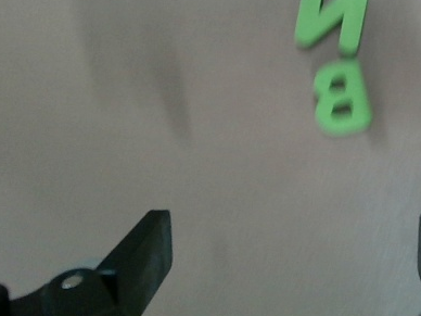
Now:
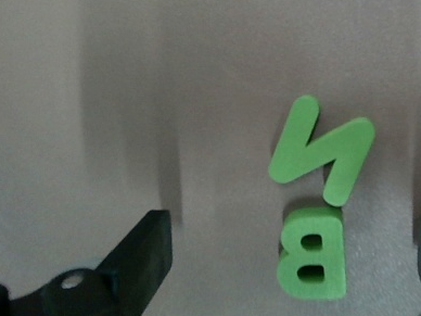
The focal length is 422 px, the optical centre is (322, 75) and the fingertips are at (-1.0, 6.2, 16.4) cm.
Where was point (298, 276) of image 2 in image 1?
[333, 117]
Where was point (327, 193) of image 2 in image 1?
[342, 41]
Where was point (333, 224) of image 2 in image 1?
[352, 65]
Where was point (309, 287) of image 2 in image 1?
[343, 124]
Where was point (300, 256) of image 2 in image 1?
[331, 99]
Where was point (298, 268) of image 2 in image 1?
[332, 110]
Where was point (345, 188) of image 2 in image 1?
[355, 34]
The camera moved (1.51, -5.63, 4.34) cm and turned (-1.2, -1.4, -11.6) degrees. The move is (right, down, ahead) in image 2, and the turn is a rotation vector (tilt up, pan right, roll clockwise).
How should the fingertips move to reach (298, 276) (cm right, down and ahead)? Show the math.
Match in image 1: (333, 117)
Lens distortion: small
Corrected for the turn = (333, 117) rotated by (1.2, 1.4, 11.6) degrees = (335, 111)
Disparity in y = 111 - 276 = -165 px
Pixels from centre = 111 - 75 = 36 px
Depth = (focal length × move down - pixels from centre × move ahead) / disparity = (422 × (-5.63) - 36 × 4.34) / (-165) = (-2375.86 - 156.24) / (-165) = -2532.1 / (-165) = 15.3 cm
Right of the camera = (x - centre x) × depth / focal length = (298 - 322) × 15.3 / 422 = -0.9 cm
Down from the camera = (y - centre y) × depth / focal length = (276 - 75) × 15.3 / 422 = 7.3 cm
From the fingertips = (right, down, depth) - fingertips = (-0.9, 7.3, 15.3) - (-1.0, 6.2, 16.4) = (0.1, 1.1, -1.1) cm
If I closed now, would that point be between the fingertips? maybe
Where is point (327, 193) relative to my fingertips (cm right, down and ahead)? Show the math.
Match in image 1: (342, 41)
Lens distortion: small
Corrected for the turn = (342, 41) rotated by (1.2, 1.4, 11.6) degrees = (360, 38)
Disparity in y = 38 - 193 = -155 px
Pixels from centre = 38 - 75 = -37 px
Depth = (focal length × move down - pixels from centre × move ahead) / disparity = (422 × (-5.63) - (-37) × 4.34) / (-155) = (-2375.86 - (-160.58)) / (-155) = -2215.28 / (-155) = 14.3 cm
Right of the camera = (x - centre x) × depth / focal length = (327 - 322) × 14.3 / 422 = 0.2 cm
Down from the camera = (y - centre y) × depth / focal length = (193 - 75) × 14.3 / 422 = 4.0 cm
From the fingertips = (right, down, depth) - fingertips = (0.2, 4.0, 14.3) - (-1.0, 6.2, 16.4) = (1.2, -2.2, -2.1) cm
If I closed now, would that point be between the fingertips? no
